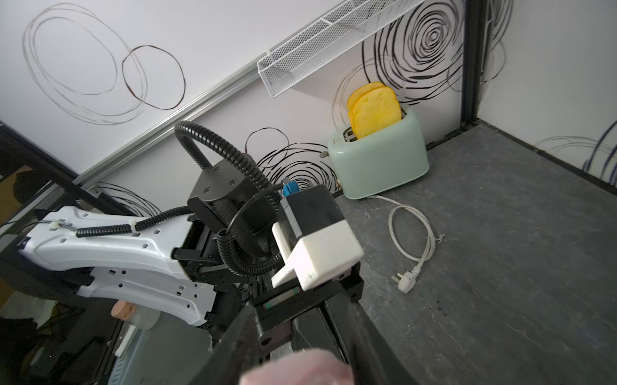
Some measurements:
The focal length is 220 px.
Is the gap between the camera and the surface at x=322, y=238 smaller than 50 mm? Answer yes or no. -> No.
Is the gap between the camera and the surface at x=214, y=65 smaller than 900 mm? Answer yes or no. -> Yes.
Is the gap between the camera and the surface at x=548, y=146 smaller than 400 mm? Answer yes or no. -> No.
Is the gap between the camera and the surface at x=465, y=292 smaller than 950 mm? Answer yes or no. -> Yes.
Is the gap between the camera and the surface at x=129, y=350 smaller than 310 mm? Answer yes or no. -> No.
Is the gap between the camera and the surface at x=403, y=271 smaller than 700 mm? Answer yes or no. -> Yes.
